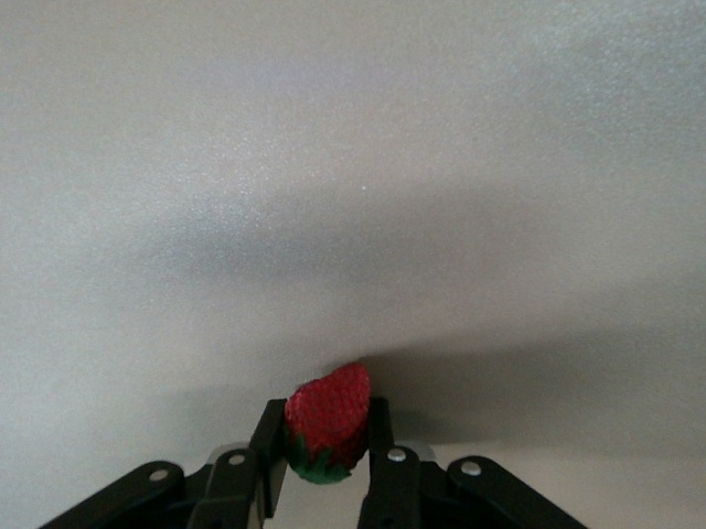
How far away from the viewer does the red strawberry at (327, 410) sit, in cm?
13.6 centimetres
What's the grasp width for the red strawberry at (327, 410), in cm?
2.6 centimetres
